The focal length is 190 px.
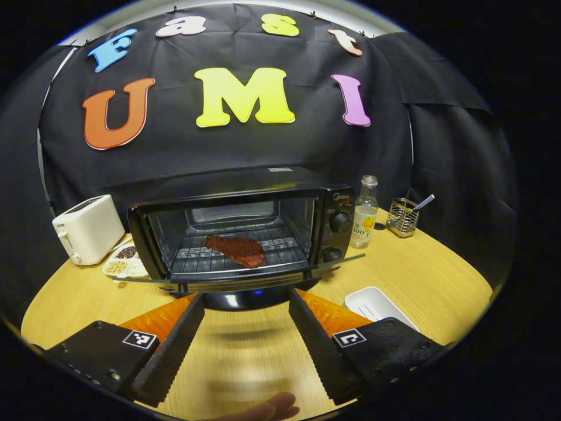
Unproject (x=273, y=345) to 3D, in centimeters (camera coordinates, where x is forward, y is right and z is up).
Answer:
(18.7, 0.1, -20.2)

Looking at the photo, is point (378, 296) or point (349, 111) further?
point (349, 111)

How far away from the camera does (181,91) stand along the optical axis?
425 mm

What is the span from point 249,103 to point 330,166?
14.71 inches

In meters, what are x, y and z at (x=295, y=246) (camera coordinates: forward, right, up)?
(0.350, 0.030, -0.077)

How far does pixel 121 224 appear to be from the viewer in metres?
0.433

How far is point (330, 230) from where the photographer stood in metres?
0.273

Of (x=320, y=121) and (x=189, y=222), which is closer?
(x=189, y=222)

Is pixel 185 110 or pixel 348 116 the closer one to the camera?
pixel 185 110

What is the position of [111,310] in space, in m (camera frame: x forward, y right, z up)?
(0.180, -0.289, -0.209)

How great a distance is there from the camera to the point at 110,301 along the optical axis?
19.8 centimetres

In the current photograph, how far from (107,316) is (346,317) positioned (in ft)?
1.216

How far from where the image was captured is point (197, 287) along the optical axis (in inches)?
10.10

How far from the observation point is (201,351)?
0.163m

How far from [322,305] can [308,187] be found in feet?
0.573

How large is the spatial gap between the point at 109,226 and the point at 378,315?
26.18 inches

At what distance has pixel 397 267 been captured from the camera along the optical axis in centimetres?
33.7

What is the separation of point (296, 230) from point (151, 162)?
19.13 inches

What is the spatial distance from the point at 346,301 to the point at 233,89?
0.697m

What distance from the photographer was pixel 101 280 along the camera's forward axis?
240 mm

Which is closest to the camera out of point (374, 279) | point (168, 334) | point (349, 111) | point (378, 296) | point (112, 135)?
point (168, 334)

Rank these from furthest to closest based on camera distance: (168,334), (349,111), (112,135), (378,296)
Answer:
(349,111), (112,135), (378,296), (168,334)

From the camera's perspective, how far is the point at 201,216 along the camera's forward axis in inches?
16.69
